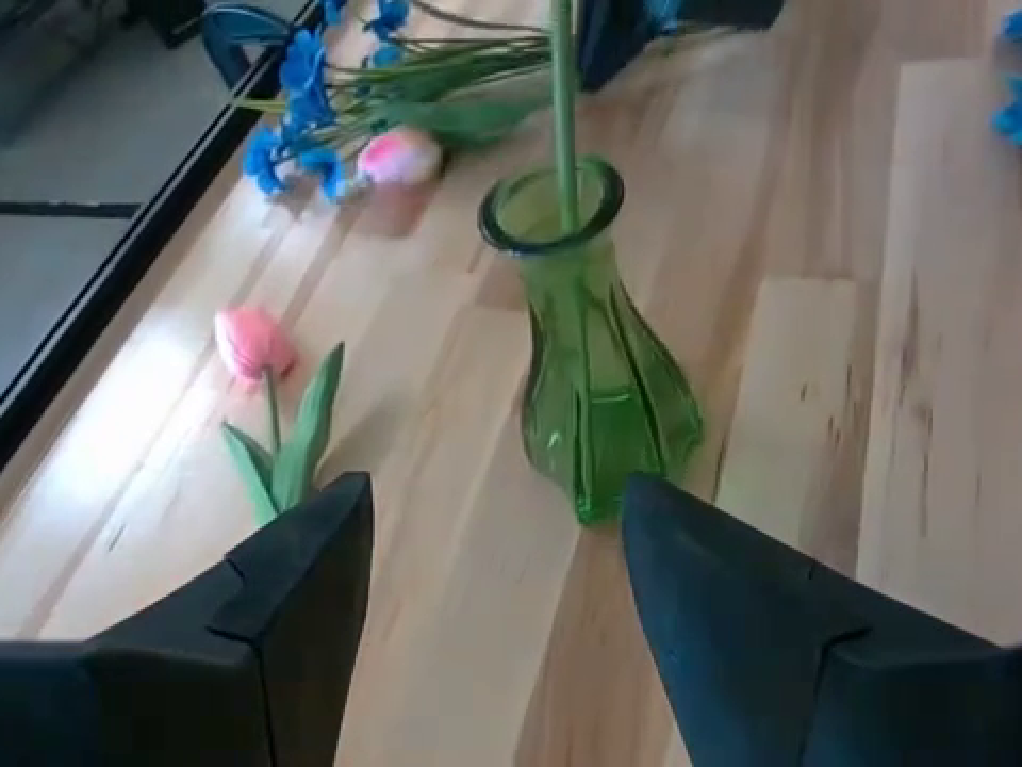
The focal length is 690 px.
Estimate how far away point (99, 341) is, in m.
0.425
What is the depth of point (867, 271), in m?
0.278
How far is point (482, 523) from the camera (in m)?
0.270
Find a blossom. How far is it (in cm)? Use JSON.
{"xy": [256, 350], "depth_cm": 33.7}
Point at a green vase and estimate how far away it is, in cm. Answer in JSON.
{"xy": [612, 408], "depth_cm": 22.1}
